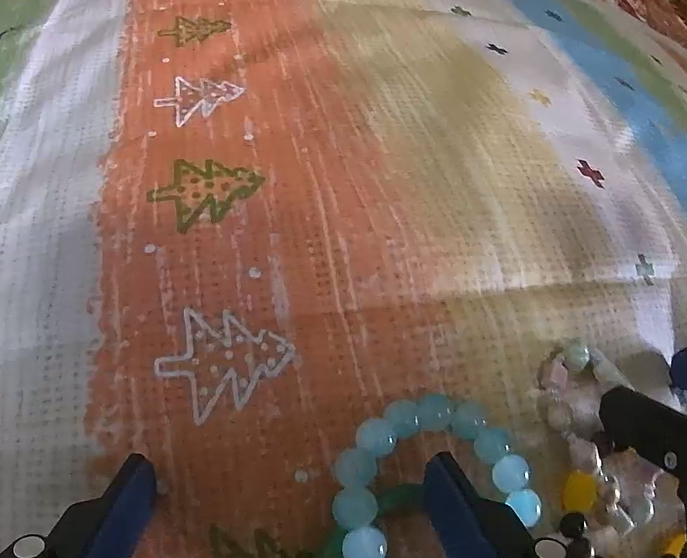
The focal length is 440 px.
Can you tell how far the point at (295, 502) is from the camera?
Approx. 4.2 inches

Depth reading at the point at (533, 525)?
Approx. 4.5 inches

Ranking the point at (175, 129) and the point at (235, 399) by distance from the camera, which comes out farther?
The point at (175, 129)

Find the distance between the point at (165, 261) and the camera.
Approx. 5.5 inches

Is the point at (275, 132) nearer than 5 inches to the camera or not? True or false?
False

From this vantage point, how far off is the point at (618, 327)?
Approx. 6.2 inches

